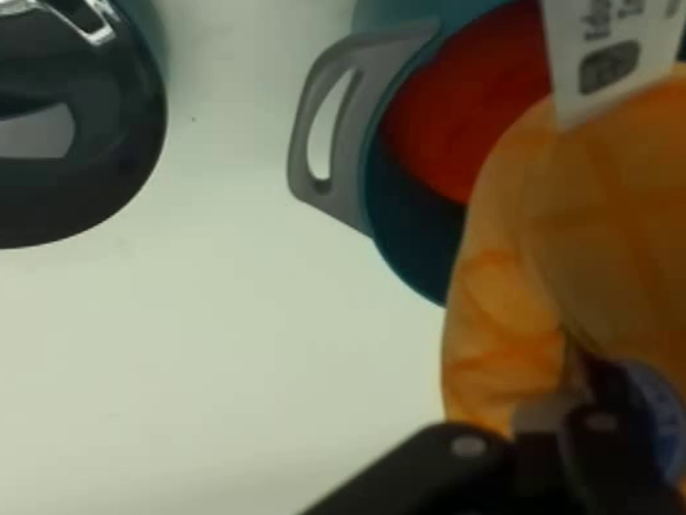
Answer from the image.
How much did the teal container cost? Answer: Can't tell from the photo.
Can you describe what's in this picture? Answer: A gripper is near a soft orange item with a white tag, beside a teal container with a grey handle and something red inside, and a dark shiny object sits on the pale surface to the left.
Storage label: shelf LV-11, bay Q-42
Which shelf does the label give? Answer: The label gives shelf LV-11.
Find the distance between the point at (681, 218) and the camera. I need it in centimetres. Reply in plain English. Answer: Depth: 14.0 centimeters.
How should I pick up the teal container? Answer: Lift it by its grey handle.
